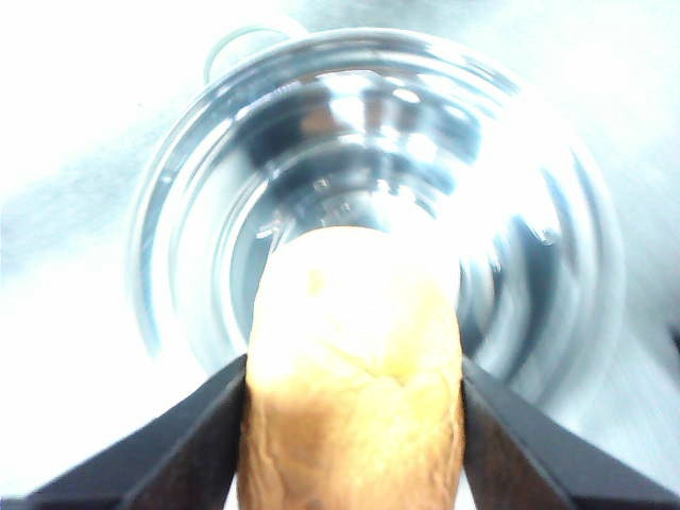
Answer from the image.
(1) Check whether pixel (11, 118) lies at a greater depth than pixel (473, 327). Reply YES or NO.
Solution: YES
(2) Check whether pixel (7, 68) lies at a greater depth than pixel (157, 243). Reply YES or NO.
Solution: YES
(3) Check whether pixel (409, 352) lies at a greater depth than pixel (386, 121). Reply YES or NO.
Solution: NO
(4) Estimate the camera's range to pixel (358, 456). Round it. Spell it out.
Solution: Eight centimetres
